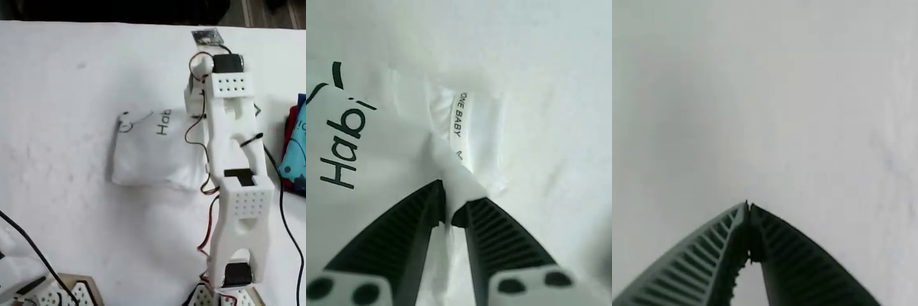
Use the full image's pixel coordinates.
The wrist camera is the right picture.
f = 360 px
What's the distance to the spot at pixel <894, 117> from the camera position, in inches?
12.2

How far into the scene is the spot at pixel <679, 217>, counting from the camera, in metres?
0.370

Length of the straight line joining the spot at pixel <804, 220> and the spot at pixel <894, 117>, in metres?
0.121

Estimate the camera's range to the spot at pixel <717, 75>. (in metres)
0.378

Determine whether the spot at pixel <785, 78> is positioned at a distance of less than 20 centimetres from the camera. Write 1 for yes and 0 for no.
0

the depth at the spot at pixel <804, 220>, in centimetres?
32.5

